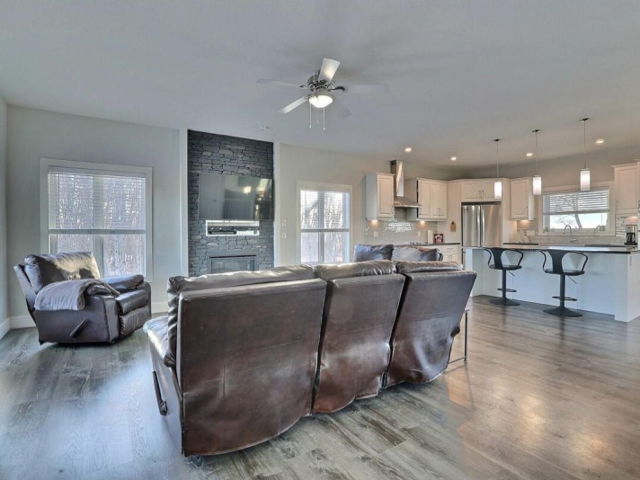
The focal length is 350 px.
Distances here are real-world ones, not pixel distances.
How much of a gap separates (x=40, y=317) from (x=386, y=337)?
3.43 m

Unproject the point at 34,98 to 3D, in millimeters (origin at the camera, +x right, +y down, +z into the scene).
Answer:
(-3281, -1627, 3854)

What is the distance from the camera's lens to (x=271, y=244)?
6.14 meters

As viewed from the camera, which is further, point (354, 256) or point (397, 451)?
point (354, 256)

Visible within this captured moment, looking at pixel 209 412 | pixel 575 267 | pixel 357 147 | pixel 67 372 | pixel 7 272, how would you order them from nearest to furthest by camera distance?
pixel 209 412
pixel 67 372
pixel 7 272
pixel 575 267
pixel 357 147

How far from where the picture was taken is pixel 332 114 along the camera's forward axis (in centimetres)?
462

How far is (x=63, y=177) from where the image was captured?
14.4 ft

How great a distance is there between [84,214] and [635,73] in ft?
21.0

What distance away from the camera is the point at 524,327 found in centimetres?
432

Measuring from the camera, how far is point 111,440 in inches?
75.9

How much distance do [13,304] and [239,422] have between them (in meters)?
4.14

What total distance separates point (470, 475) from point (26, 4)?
12.8 feet

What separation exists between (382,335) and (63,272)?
139 inches

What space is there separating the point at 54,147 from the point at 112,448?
13.4 ft

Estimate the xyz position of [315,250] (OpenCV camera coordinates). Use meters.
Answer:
(-0.11, 0.20, 6.76)

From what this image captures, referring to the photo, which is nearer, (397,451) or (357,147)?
(397,451)

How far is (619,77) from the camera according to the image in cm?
361

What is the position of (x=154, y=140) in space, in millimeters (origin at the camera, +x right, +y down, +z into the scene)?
(-2421, -1449, 4969)

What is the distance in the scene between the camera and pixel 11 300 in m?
4.15

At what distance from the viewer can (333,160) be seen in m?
6.95

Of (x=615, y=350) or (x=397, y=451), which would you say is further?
(x=615, y=350)

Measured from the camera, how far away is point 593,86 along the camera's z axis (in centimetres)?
383

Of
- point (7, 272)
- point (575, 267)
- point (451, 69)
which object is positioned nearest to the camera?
point (451, 69)
